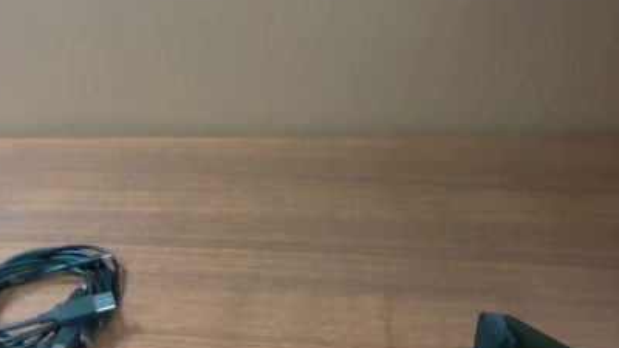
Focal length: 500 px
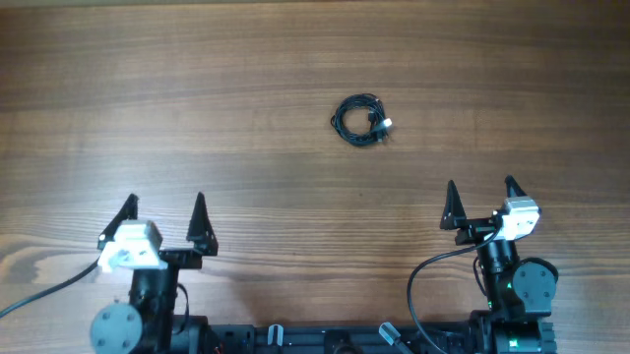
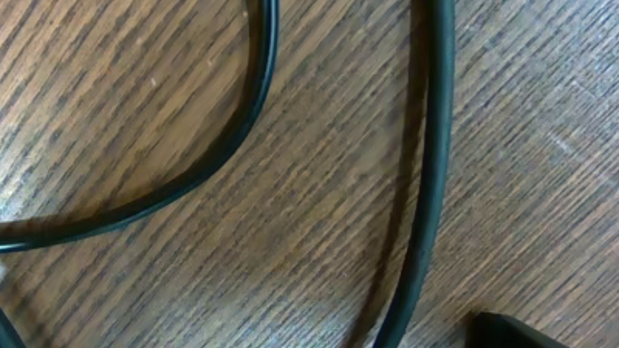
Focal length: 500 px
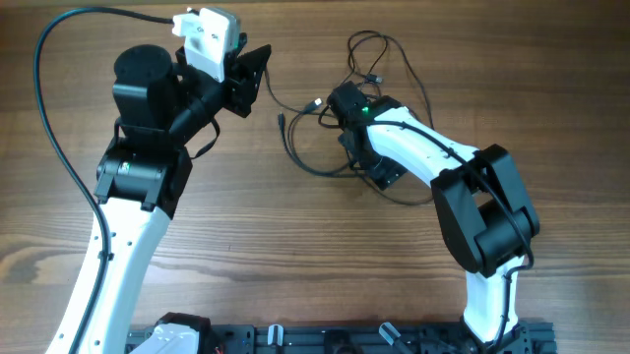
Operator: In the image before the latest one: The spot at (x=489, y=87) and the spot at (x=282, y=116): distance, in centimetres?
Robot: 3.6
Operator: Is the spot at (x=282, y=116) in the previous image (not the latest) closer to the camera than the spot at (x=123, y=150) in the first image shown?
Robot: Yes
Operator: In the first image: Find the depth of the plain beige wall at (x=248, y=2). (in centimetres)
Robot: 57.1
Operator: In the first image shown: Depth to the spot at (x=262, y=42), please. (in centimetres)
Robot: 59.4
